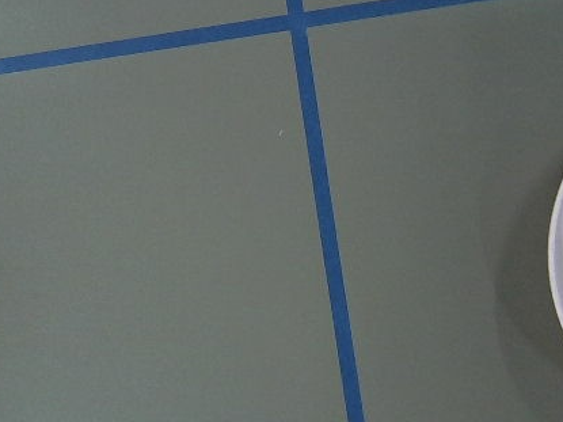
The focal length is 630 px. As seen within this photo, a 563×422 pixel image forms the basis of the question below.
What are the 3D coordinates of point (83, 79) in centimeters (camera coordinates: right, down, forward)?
(-12.4, -8.3, 39.1)

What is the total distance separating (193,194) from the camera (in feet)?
1.285

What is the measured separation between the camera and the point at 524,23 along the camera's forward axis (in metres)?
0.391

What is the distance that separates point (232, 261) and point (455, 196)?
143 mm

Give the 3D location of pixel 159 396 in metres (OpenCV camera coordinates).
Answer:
(-0.076, 0.115, 0.393)

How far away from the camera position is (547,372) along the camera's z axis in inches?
15.52

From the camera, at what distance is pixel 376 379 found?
39.3 cm

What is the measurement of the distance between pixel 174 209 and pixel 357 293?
0.125 metres

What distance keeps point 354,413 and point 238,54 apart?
0.764 feet

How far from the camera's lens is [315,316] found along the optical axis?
15.42 inches

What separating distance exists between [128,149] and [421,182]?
0.601 ft

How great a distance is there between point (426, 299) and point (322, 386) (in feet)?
0.274

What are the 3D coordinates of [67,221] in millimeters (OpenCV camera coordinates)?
(-134, 7, 392)

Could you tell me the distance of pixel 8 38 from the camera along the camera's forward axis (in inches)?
15.42

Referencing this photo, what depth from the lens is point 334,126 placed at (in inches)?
15.40

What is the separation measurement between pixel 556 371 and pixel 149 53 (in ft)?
1.048

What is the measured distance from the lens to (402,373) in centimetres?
39.3

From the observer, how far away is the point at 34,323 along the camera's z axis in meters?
0.393
